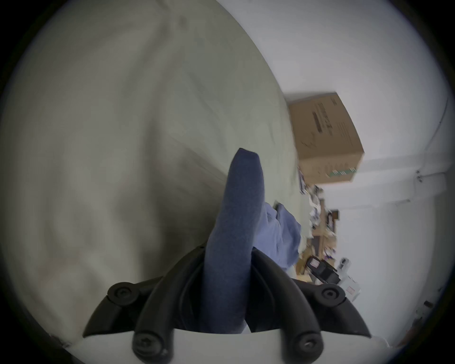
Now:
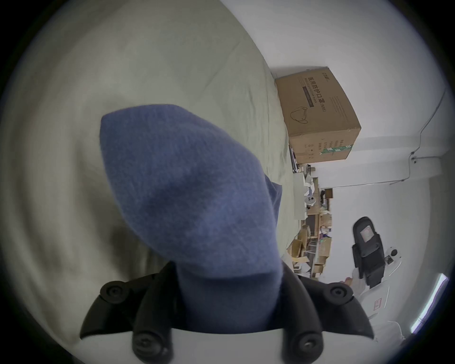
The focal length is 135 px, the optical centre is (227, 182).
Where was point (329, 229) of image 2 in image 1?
[333, 251]
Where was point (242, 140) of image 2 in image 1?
[264, 166]
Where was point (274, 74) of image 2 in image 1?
[287, 100]
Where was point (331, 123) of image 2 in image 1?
[337, 148]
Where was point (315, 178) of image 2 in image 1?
[322, 200]
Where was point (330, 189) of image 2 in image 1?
[337, 211]
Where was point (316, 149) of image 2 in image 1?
[323, 171]
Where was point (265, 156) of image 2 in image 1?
[278, 178]
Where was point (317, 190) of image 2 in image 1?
[323, 211]
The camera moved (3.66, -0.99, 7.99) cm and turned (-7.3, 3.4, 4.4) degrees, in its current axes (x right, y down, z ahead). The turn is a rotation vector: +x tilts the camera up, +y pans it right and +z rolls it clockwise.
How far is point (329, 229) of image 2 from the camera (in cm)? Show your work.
In image 1: (333, 251)
Lens distortion: too large to triangulate
Depth by eye: about 189.3 cm
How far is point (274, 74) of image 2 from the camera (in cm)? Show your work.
In image 1: (287, 100)
Lens distortion: too large to triangulate
Depth by eye: about 82.3 cm
